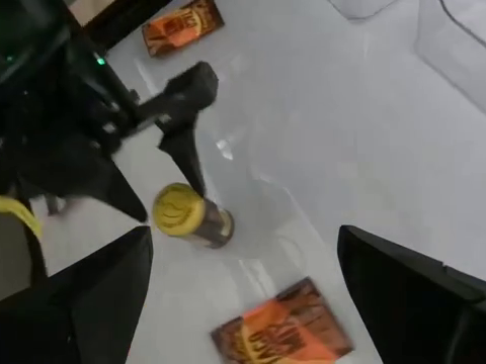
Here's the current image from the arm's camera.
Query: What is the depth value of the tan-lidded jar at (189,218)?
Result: 29.4 cm.
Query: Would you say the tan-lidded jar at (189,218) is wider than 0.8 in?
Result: Yes.
